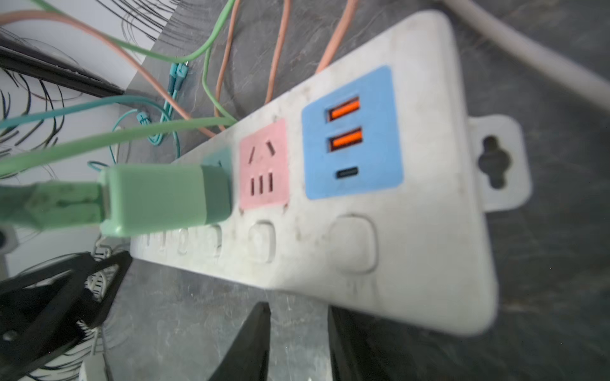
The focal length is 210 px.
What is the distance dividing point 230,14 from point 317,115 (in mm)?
180

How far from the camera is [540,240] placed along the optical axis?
0.197 ft

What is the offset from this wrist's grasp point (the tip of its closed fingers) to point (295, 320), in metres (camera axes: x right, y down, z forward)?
(-0.003, 0.016, 0.020)

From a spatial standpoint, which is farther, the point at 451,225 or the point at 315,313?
the point at 315,313

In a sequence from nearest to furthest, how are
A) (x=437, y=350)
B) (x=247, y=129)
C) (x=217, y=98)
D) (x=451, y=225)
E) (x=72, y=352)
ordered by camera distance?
(x=451, y=225), (x=437, y=350), (x=247, y=129), (x=217, y=98), (x=72, y=352)

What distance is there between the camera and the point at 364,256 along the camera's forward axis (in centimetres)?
6.2

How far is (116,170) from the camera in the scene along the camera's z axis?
77mm

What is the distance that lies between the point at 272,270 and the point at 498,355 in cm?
7.6

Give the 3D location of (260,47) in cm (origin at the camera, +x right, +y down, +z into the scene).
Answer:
(-2.8, -9.8, 15.7)

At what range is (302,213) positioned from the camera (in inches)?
3.12

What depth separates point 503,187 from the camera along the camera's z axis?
0.07m

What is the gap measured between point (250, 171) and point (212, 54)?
17.2 centimetres

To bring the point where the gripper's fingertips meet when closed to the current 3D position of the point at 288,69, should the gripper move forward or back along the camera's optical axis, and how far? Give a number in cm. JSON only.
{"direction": "forward", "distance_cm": 4.0}

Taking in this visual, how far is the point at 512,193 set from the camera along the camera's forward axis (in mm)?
64

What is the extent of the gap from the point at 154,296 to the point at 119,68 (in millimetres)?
533

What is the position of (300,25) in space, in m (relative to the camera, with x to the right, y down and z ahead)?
(0.001, -0.094, 0.132)

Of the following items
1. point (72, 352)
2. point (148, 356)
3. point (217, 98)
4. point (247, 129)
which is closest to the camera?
point (247, 129)

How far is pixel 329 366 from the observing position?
10.0 centimetres

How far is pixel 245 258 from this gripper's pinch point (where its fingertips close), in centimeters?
3.3

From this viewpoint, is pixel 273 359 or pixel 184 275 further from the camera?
pixel 184 275

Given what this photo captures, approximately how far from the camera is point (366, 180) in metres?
0.06

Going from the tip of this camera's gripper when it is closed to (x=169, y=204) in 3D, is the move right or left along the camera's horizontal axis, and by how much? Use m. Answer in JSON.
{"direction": "left", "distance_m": 0.054}

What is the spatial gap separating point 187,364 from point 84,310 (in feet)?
0.46

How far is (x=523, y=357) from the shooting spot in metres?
0.06

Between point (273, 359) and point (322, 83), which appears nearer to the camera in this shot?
point (322, 83)

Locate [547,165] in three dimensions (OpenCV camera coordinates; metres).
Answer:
(0.071, -0.006, 0.060)

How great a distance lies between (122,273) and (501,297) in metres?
0.33
